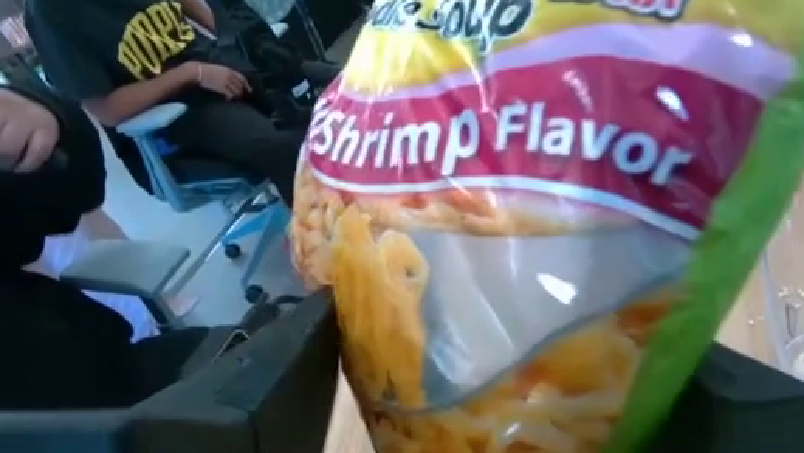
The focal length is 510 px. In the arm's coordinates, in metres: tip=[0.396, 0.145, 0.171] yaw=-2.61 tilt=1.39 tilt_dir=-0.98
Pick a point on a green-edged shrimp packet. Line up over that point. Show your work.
Green-edged shrimp packet: pixel (521, 149)
Going straight down, the gripper lands at: (443, 313)
Offset right in the picture ≈ 0.023 m
Offset up in the picture ≈ -0.015 m (measured in the arm's xy plane; from this camera angle, the point appears above the landing spot)
Picture right, in the arm's axes = (cos(yaw), sin(yaw)) = (cos(-2.61), sin(-2.61)) = (-0.862, -0.507)
Picture up, in the arm's axes = (-sin(yaw), cos(yaw)) = (0.507, -0.862)
Move = offset right * picture right + offset up * picture up = 0.023 * (-0.862, -0.507) + (-0.015) * (0.507, -0.862) = (-0.027, 0.001) m
Goal = tip + move = (0.396, 0.145) + (-0.027, 0.001) = (0.369, 0.146) m
Distance to move = sqrt((-0.027)^2 + 0.001^2) = 0.027 m
Lined up before the move (within 0.02 m)? 0.027 >= 0.02, so no
